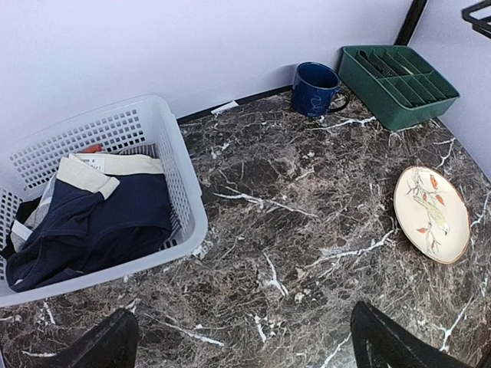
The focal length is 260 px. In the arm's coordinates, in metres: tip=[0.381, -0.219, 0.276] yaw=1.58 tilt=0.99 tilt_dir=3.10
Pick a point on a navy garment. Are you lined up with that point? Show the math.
Navy garment: pixel (90, 231)
Spot straight below the gripper: (229, 331)
Gap right in the picture ≈ -0.190 m
Gap up in the picture ≈ 0.112 m
Picture right, in the arm's axes = (cos(yaw), sin(yaw)) = (cos(1.58), sin(1.58)) = (-0.009, 1.000)
Picture up, in the arm's axes = (-sin(yaw), cos(yaw)) = (-1.000, -0.009)
Move = gap right · picture right + gap up · picture up = -0.190 · (-0.009, 1.000) + 0.112 · (-1.000, -0.009) = (-0.110, -0.191) m
Goal = tip + move = (0.381, -0.219) + (-0.110, -0.191) = (0.271, -0.410) m
Distance to move = √((-0.110)² + (-0.191)²) = 0.220 m
Lined up (within 0.02 m)? 0.220 ≥ 0.02, so no
